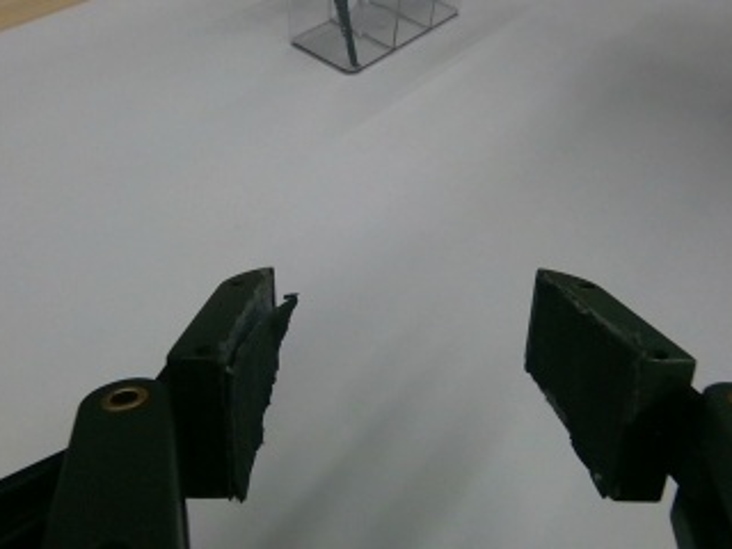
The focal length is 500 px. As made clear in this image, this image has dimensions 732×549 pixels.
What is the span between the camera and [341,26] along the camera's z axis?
30.6 centimetres

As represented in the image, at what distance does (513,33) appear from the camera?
1.185ft

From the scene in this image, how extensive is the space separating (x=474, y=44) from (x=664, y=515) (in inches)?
11.94

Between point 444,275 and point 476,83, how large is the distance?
6.23 inches

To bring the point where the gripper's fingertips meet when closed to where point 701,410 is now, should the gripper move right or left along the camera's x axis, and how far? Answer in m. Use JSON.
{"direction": "right", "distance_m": 0.036}

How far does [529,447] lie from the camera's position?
184 mm

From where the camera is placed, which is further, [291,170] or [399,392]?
[291,170]

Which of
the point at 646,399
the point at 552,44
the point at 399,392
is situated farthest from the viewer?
the point at 552,44

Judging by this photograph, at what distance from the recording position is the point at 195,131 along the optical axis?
27.7cm

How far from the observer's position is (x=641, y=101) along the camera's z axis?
1.049 ft

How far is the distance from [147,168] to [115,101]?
0.065 meters

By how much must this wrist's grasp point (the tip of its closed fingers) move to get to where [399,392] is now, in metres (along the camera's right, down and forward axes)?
(0.004, 0.038, 0.080)

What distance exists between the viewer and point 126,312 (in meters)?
0.207

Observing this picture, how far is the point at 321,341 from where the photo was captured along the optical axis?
204 mm

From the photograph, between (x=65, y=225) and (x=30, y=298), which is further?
(x=65, y=225)

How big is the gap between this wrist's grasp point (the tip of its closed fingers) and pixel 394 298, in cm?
10.6

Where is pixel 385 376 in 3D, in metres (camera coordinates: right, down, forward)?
(0.008, 0.040, 0.197)

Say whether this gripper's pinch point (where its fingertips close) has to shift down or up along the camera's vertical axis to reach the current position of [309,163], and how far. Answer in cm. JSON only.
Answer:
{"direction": "up", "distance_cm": 6.7}

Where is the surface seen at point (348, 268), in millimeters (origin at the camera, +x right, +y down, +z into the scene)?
(-8, -3, 227)

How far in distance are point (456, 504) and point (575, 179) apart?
185mm

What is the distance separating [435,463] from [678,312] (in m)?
0.135

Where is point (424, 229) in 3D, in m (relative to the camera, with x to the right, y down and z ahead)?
(0.028, -0.022, 0.244)

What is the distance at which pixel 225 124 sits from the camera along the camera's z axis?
282 millimetres

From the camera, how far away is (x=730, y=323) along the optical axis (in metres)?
0.222

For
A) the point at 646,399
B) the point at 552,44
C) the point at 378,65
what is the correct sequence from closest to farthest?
the point at 646,399, the point at 378,65, the point at 552,44

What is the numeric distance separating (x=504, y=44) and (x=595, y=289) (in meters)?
0.313

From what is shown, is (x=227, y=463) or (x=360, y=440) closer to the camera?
(x=227, y=463)
